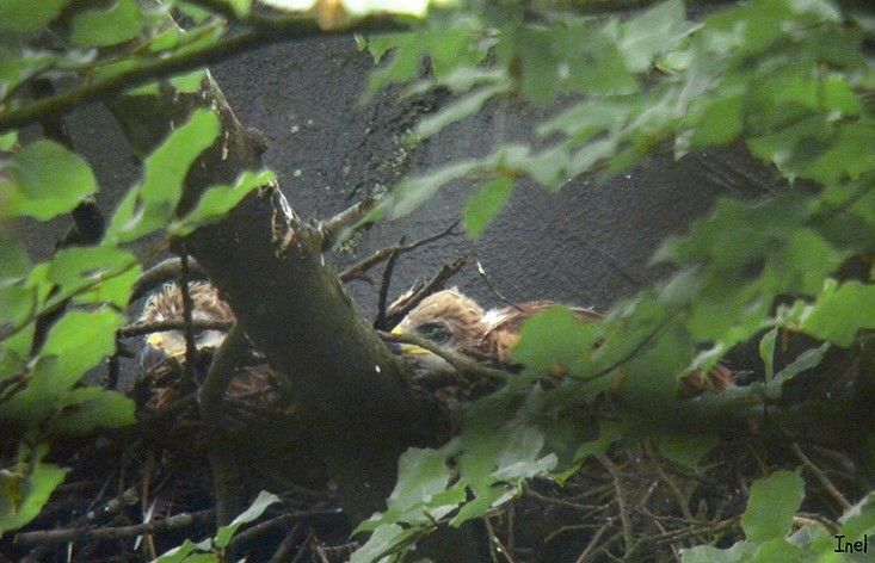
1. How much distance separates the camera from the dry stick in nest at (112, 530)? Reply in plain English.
It's 2.30 metres away.
